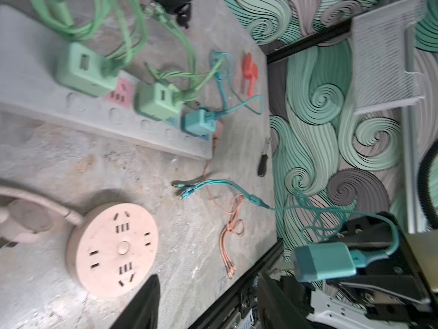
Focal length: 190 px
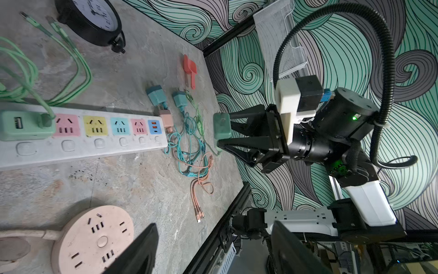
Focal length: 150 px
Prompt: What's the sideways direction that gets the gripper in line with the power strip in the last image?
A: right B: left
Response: B

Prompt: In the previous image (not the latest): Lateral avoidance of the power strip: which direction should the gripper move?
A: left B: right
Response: B

